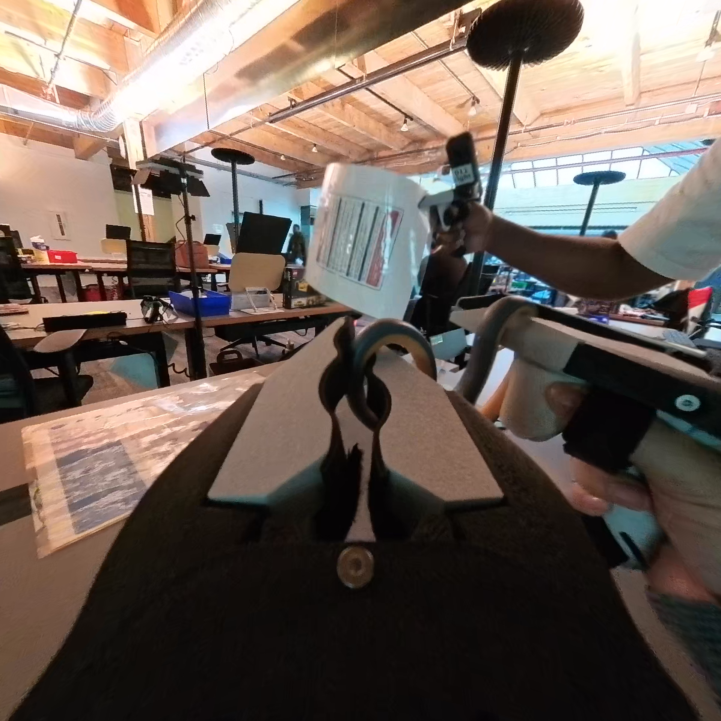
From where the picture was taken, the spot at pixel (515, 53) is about 1.20 meters away.
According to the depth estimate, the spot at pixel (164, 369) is 1.77 meters from the camera.
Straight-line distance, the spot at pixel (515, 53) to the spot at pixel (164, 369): 2.25 meters.
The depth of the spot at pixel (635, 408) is 0.12 meters.
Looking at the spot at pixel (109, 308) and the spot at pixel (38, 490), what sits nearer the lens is the spot at pixel (38, 490).
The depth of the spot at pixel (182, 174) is 1.31 meters.
